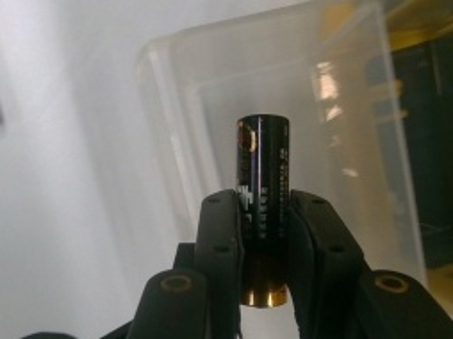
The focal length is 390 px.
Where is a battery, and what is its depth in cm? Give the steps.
Position in the image: (261, 129)
Endpoints: (263, 115), (263, 305)
Span in the image = 305 - 115 = 190 px
Real span ≈ 5.0 cm
Distance from the camera = focal length × real span / span in the image = 390 × 5.0 / 190 = 10.3 cm
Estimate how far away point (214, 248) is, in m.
0.08
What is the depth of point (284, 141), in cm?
10.4
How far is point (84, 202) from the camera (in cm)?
21.8
